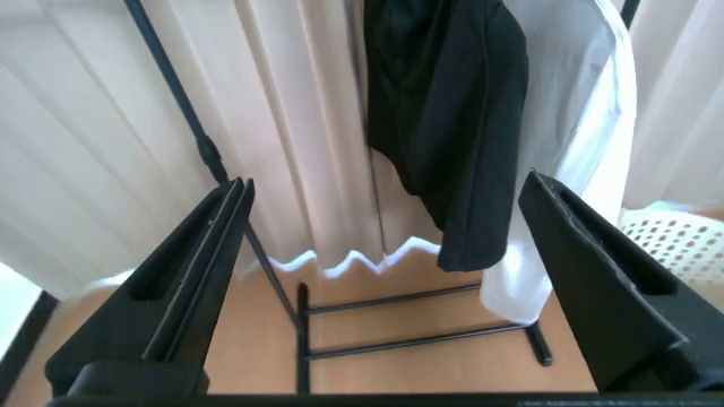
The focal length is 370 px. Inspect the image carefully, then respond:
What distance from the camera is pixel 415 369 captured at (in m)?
1.199

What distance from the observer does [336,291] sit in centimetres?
144.1

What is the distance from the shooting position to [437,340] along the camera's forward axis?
48.87 inches

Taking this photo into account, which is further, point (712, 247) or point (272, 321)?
point (272, 321)

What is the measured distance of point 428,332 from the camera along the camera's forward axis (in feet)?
4.146

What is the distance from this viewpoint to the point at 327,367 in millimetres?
1250

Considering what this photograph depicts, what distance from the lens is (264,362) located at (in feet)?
4.197

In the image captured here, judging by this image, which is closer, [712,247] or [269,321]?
[712,247]

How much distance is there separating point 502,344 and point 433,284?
0.309 meters

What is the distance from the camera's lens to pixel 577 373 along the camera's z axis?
111.5 centimetres

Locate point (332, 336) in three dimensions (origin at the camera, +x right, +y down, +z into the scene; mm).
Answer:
(-97, 481, 1320)

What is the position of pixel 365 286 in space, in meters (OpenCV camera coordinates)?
(0.027, 0.326, 1.436)

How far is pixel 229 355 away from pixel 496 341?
3.055ft

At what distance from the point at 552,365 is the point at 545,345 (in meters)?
0.062

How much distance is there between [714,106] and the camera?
1040 mm

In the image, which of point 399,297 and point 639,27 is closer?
point 639,27

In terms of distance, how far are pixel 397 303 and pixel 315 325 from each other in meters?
0.317

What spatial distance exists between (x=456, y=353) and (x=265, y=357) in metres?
0.659

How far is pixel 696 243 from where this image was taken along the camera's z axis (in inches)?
41.14

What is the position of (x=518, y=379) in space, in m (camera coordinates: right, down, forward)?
(0.494, 0.548, 1.129)

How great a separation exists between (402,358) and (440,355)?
0.128m
